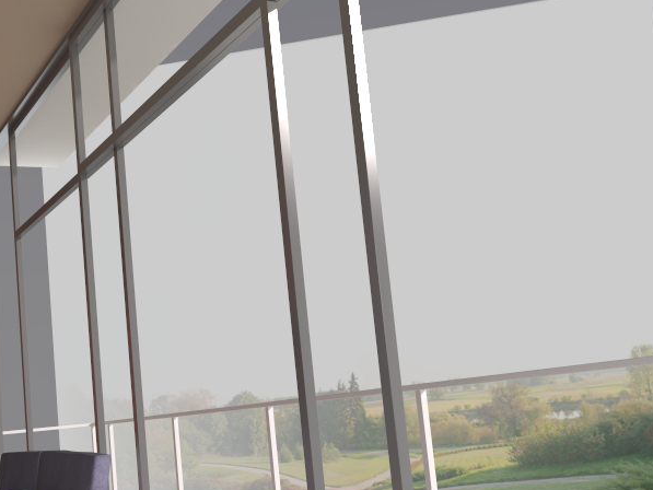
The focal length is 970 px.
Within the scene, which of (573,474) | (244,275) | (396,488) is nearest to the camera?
(396,488)

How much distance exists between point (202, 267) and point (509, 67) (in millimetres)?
9108

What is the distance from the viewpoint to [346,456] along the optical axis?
23.4m

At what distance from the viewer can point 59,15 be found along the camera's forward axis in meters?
5.01

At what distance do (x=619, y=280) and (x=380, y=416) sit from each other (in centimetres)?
649

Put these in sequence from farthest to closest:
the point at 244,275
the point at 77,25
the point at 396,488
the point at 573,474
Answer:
the point at 244,275, the point at 573,474, the point at 77,25, the point at 396,488

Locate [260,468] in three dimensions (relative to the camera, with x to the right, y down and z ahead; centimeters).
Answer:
(-162, 552, 2370)

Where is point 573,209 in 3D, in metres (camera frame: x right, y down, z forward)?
(5.89, -0.84, 23.40)

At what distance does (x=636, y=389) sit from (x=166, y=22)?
772 inches

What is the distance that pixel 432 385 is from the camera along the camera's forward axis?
3726 mm

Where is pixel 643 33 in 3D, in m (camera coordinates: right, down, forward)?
(7.60, -5.07, 23.74)

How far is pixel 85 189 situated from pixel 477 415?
1910 centimetres

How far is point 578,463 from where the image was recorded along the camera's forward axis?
2253 cm

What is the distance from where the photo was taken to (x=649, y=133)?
23.4m

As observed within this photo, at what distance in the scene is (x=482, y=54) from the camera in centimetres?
2431

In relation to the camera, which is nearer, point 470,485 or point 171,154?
point 470,485

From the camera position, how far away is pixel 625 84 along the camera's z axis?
77.5ft

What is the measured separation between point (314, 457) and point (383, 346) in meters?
0.51

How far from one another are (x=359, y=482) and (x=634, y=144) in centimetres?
1040

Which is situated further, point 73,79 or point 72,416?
point 72,416

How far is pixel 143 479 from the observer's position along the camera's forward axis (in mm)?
4439

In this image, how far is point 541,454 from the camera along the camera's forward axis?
2269cm

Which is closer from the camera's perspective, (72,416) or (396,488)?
(396,488)
